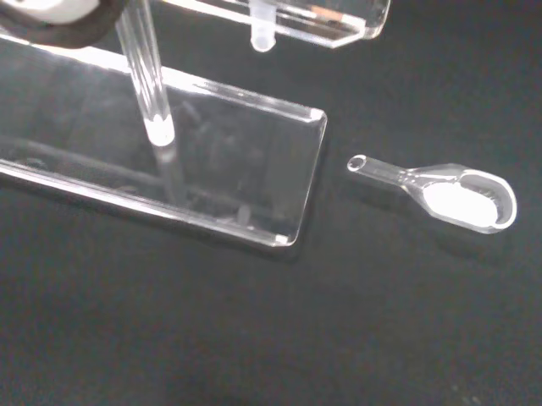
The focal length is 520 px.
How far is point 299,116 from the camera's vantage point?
13.65 inches

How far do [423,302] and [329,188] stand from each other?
0.09m

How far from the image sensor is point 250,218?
12.53 inches

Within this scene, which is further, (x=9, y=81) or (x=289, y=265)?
(x=9, y=81)

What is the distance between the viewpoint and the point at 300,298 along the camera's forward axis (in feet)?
1.00

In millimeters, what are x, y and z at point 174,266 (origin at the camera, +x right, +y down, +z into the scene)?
(-58, 37, 304)

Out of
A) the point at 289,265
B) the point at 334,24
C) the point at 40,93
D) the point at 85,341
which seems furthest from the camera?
the point at 40,93

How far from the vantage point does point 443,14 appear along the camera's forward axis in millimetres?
388

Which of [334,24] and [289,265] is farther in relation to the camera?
[289,265]

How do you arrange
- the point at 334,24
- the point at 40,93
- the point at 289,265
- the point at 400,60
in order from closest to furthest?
the point at 334,24, the point at 289,265, the point at 40,93, the point at 400,60

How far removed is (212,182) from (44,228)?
102 mm

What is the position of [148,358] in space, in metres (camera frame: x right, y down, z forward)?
(-0.068, 0.085, 0.286)

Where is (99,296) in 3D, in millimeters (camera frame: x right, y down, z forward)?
(-98, 53, 295)

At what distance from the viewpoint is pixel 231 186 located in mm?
325

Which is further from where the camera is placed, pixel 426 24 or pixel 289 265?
pixel 426 24

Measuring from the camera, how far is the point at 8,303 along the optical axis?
0.29 m

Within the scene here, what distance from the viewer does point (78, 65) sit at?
0.34 metres

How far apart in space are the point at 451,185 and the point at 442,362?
107 millimetres

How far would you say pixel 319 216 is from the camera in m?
0.32

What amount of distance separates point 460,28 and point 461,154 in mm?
104

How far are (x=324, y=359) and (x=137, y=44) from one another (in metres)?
0.19

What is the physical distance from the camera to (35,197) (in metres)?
0.31

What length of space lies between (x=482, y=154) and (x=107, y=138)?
0.807ft
